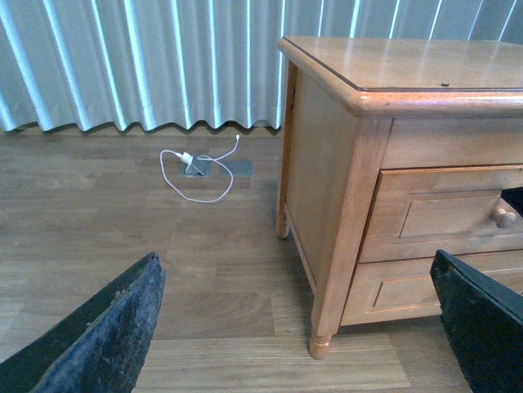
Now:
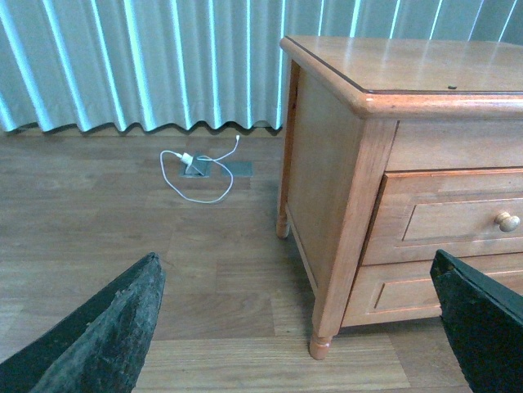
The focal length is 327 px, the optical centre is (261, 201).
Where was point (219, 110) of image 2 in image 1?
[219, 110]
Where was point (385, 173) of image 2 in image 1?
[380, 170]
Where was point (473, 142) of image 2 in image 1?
[469, 140]
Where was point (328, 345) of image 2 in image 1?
[327, 344]
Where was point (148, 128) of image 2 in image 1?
[148, 127]
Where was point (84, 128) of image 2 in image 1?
[84, 128]
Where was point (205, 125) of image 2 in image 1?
[205, 125]
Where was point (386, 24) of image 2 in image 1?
[385, 24]
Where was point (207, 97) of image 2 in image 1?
[207, 97]
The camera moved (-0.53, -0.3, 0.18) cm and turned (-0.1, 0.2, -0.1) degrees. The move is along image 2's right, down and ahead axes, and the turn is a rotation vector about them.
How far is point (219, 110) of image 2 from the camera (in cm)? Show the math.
Same point in image 1: (219, 110)
Lens distortion: small
Corrected for the turn = (219, 110) rotated by (0.1, -0.2, 0.1) degrees = (218, 109)
Disparity in x = 218 - 219 = -1 px, too small to triangulate
Depth by eye ≈ 152.7 cm
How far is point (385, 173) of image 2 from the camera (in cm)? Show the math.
Same point in image 1: (380, 170)
Lens distortion: small
Corrected for the turn = (380, 170) rotated by (0.1, -0.2, 0.1) degrees = (379, 170)
Disparity in x = 379 - 385 = -6 px, too small to triangulate
Depth by eye ≈ 38.6 cm
